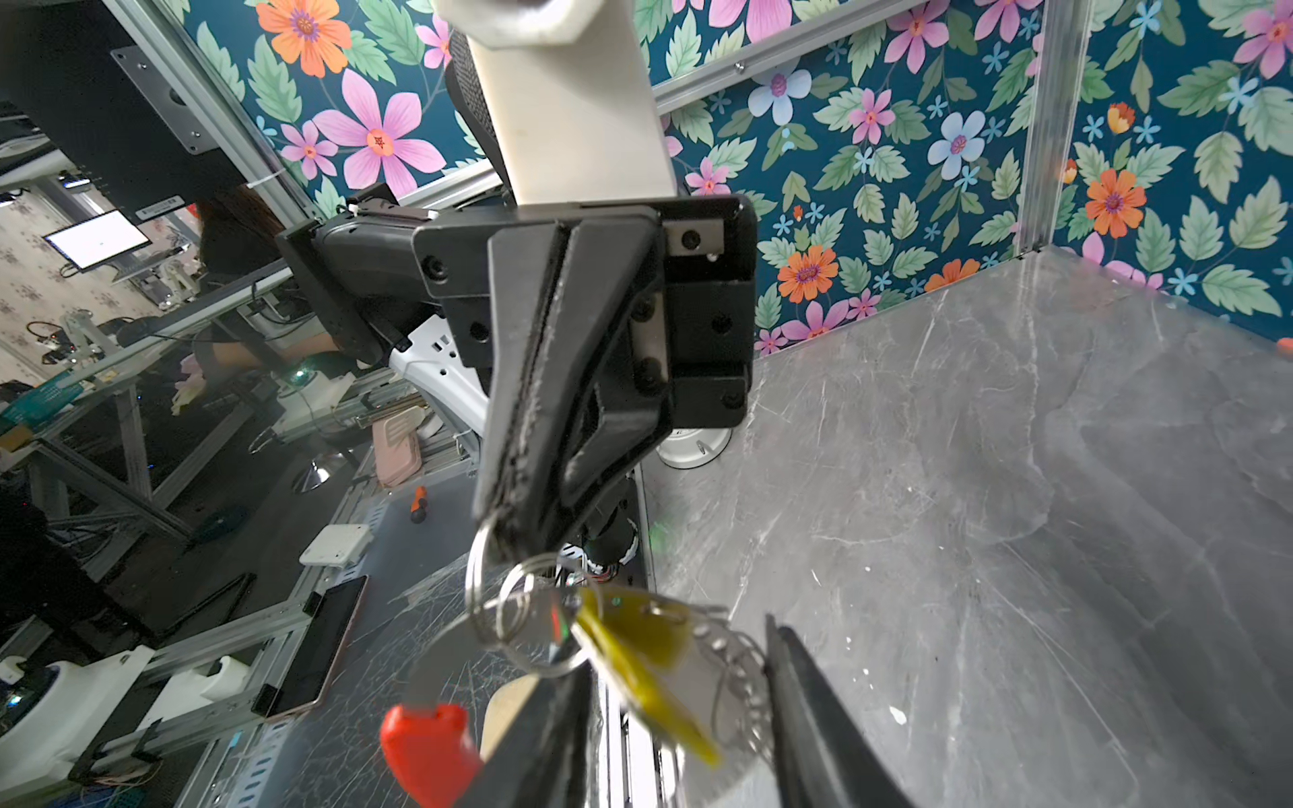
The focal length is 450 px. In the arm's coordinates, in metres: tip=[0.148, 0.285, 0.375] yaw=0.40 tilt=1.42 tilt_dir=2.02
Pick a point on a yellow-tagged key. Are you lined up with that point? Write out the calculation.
Yellow-tagged key: pixel (633, 654)
Spot straight below the gripper: (672, 648)
Offset right in the image ≈ -0.004 m
Offset up in the image ≈ -0.005 m
Image right, in the arm's axes = (cos(yaw), sin(yaw)) = (cos(0.40), sin(0.40)) = (0.921, 0.389)
Image up, in the arm's axes = (-sin(yaw), cos(yaw)) = (-0.389, 0.921)
Move = offset right × image right + offset up × image up = -0.004 × (0.921, 0.389) + (-0.005) × (-0.389, 0.921) = (-0.002, -0.006) m
Target = tip + move = (0.148, 0.285) + (-0.002, -0.006) = (0.146, 0.279) m
Length of the move = √((-0.002)² + (-0.006)²) = 0.006 m
Lined up (within 0.02 m)? 0.006 < 0.02, so yes
